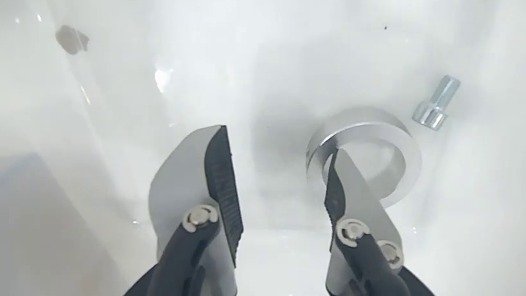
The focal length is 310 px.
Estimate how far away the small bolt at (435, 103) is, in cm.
12.5
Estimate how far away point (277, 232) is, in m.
0.18
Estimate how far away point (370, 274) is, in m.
0.08
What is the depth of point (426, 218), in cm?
16.9
